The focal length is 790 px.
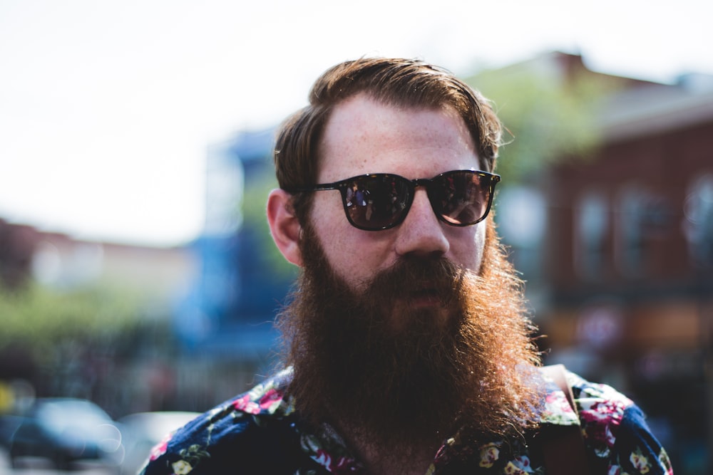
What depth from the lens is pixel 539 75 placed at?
17234 millimetres

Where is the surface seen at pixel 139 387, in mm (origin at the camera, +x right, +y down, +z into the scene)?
(-10278, 7088, 37438)

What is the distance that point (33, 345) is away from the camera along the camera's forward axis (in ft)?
126

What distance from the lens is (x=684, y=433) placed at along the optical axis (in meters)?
16.5

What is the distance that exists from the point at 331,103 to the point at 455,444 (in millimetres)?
898

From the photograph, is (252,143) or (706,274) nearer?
(706,274)

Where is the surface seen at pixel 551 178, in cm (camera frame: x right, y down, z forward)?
(526, -160, 2133)

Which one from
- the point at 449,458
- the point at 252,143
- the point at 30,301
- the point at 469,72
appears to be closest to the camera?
the point at 449,458

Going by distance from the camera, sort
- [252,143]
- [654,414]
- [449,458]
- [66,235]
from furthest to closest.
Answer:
[66,235] > [252,143] > [654,414] > [449,458]

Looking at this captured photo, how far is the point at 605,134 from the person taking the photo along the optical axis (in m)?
19.9

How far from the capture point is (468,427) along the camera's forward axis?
5.82ft

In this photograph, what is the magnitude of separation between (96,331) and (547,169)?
24.8 meters

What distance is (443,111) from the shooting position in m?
1.93

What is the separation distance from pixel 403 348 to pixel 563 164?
1972 cm

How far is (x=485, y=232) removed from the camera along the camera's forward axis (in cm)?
208

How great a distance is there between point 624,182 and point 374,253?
19.1 meters

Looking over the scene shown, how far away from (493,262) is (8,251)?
1693 inches

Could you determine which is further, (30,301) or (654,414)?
(30,301)

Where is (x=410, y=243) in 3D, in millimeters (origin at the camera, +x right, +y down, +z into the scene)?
(122, 15, 1798)

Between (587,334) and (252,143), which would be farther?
(252,143)

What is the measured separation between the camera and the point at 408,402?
1833 mm

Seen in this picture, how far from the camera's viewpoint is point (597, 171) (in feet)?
66.4

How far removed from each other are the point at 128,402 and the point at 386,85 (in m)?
38.3
